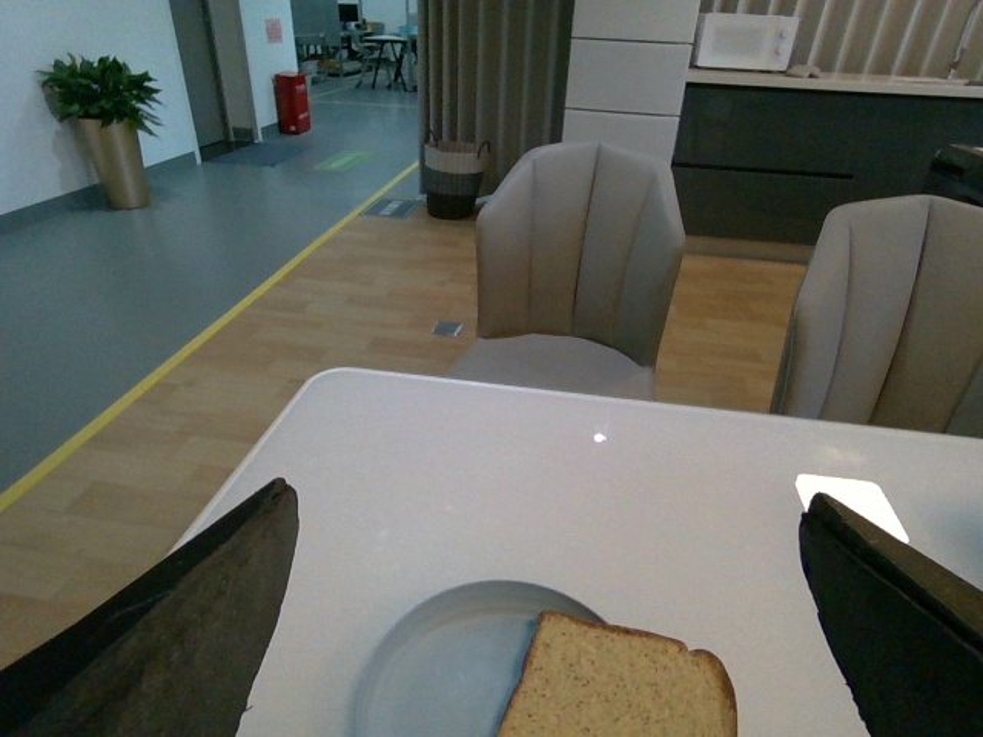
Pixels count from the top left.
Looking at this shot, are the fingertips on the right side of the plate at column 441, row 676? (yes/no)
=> Yes.
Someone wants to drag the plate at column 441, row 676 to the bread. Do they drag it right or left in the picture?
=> right
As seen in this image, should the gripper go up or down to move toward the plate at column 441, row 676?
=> down
